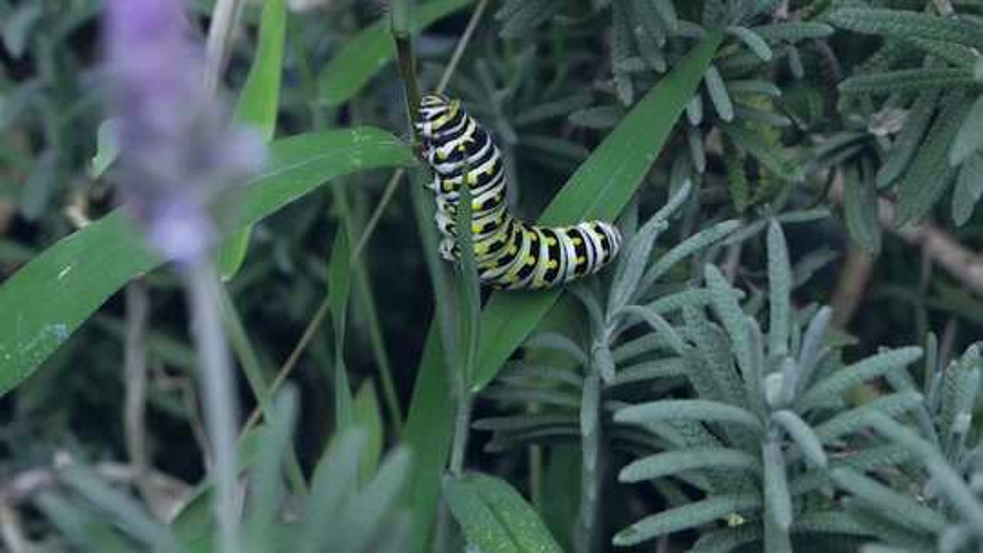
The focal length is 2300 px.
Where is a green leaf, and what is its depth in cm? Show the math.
Position in the image: (594, 199)
Endpoints: (474, 384), (714, 35)
Size in the image = sqrt((714 - 474)^2 + (384 - 35)^2) = 424 px
Real size ≈ 7.4 cm
Depth = focal length * real size / size in the image = 2300 * 7.4 / 424 = 40.1 cm
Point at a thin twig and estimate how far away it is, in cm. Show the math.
Position in the image: (137, 390)
Endpoints: (133, 281), (159, 517)
Size in the image = sqrt((159 - 133)^2 + (517 - 281)^2) = 237 px
Real size ≈ 5.0 cm
Depth = focal length * real size / size in the image = 2300 * 5.0 / 237 = 48.5 cm
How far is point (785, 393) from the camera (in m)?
0.33
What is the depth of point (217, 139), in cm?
24.7
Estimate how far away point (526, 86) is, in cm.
46.4
